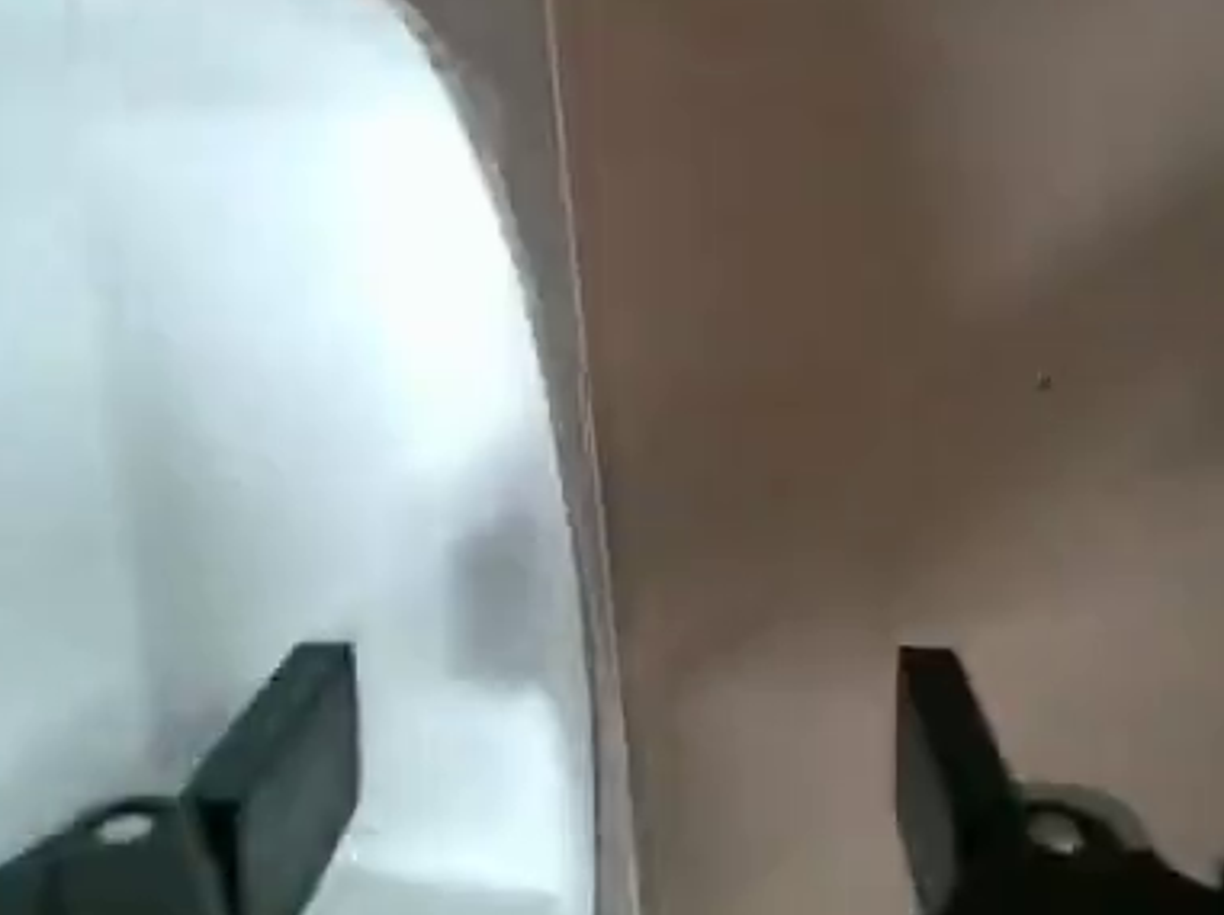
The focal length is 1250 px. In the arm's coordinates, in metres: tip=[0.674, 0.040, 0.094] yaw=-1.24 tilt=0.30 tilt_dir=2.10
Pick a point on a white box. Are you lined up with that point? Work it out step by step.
White box: pixel (149, 370)
Where the gripper would land: (803, 458)
Offset right in the picture: about -0.063 m
Offset up in the picture: about 0.039 m
Picture right, in the arm's axes = (cos(yaw), sin(yaw)) = (cos(-1.24), sin(-1.24)) = (0.325, -0.946)
Picture up, in the arm's axes = (-sin(yaw), cos(yaw)) = (0.946, 0.325)
Move = offset right * picture right + offset up * picture up = -0.063 * (0.325, -0.946) + 0.039 * (0.946, 0.325) = (0.016, 0.072) m
New position = tip + move = (0.674, 0.040) + (0.016, 0.072) = (0.690, 0.112) m
Distance to move = sqrt(0.016^2 + 0.072^2) = 0.074 m
Lined up (within 0.02 m)? 0.074 >= 0.02, so no
